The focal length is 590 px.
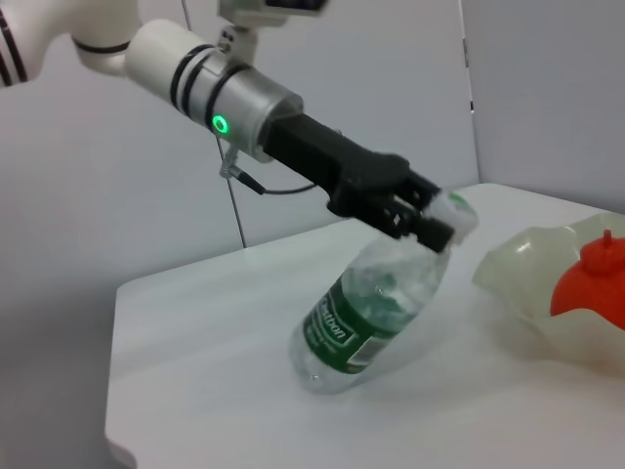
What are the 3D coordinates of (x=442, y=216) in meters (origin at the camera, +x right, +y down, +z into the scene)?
(0.080, -0.013, 0.382)

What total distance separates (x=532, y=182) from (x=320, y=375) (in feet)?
1.81

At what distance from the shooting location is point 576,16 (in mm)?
712

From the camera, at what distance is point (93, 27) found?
0.42 meters

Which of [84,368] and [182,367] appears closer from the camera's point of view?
[182,367]

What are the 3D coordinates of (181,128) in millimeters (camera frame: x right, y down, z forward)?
(-190, -149, 820)

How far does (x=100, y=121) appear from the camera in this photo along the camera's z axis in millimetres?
785

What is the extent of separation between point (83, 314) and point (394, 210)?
599mm

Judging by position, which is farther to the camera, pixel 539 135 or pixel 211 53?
pixel 539 135

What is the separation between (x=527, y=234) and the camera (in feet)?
1.76

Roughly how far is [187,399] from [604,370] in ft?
1.04

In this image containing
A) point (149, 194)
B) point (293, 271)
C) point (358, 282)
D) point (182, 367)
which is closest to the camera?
point (358, 282)

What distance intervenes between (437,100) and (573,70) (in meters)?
0.23

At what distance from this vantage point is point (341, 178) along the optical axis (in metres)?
0.38

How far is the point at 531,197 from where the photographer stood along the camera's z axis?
2.751ft

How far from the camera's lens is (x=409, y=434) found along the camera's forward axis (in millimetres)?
390

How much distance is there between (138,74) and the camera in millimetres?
435

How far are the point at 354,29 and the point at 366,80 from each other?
0.07m

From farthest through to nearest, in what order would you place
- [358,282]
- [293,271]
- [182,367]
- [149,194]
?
[149,194] → [293,271] → [182,367] → [358,282]

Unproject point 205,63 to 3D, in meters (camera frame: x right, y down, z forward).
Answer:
(-0.080, -0.121, 0.417)

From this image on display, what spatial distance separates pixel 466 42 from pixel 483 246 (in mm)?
383

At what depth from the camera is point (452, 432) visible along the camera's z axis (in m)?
0.38

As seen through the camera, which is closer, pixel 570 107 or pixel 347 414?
pixel 347 414
